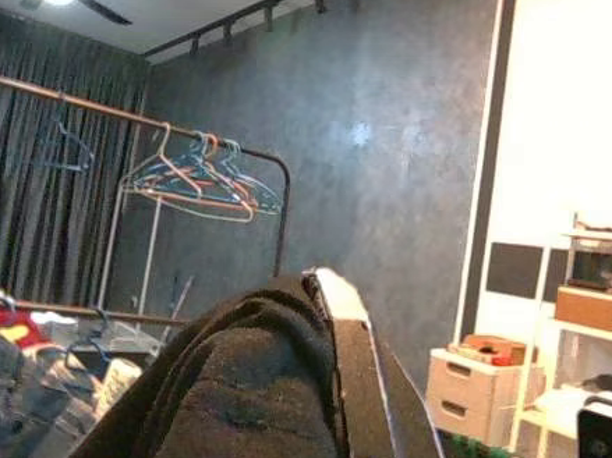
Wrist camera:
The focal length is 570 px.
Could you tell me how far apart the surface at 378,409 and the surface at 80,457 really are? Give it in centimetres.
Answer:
4.9 centimetres
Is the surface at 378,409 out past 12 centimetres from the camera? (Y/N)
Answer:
N
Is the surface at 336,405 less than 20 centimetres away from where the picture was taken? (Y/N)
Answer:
Y
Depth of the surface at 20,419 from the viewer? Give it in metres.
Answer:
0.891 metres
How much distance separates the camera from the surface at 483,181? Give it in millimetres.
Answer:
2334 millimetres
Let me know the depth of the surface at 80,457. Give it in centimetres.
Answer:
9.1 centimetres
